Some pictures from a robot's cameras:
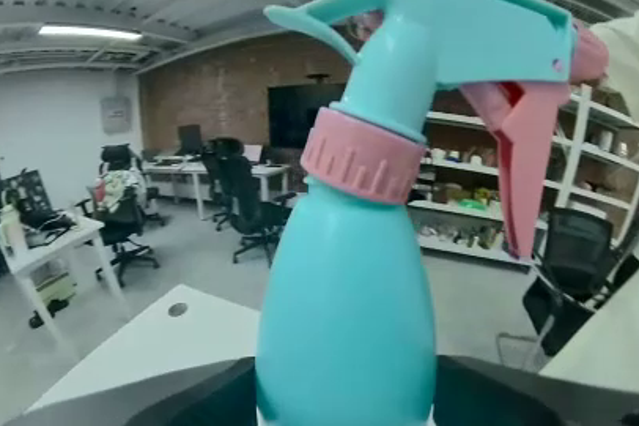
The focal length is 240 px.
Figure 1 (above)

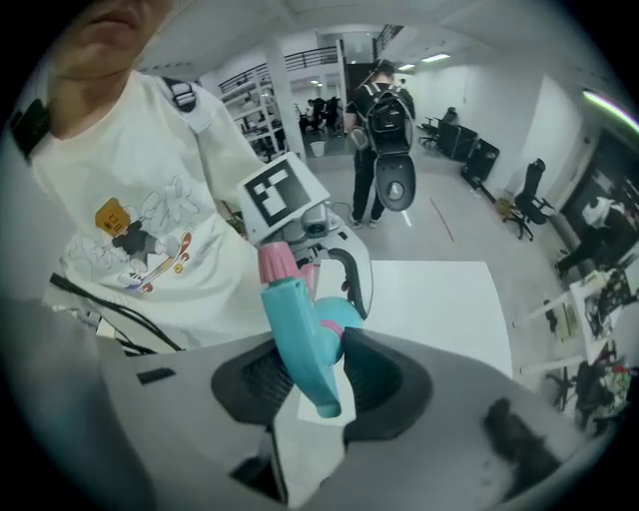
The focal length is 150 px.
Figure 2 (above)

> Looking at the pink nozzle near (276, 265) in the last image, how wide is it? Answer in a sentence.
In reality, the pink nozzle near (276, 265) in the last image is 0.6 inches wide.
